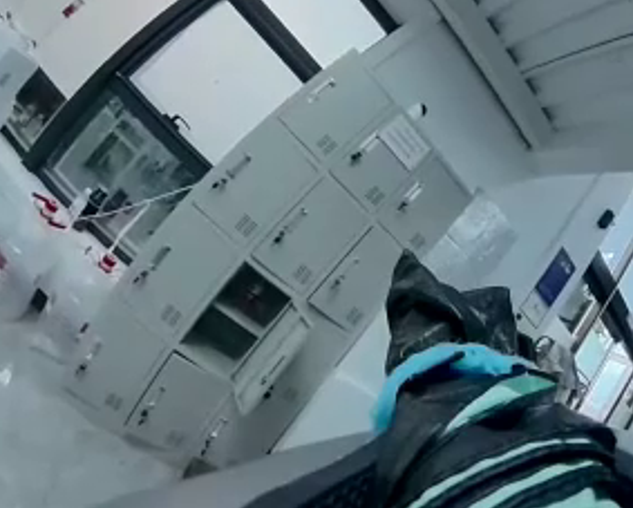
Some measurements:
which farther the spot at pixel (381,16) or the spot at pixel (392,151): The spot at pixel (381,16)
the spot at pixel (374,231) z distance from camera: 4.9 feet
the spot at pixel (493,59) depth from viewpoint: 5.9 feet
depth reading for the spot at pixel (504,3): 5.1 feet
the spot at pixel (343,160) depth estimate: 4.7 feet
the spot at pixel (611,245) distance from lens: 8.9 feet
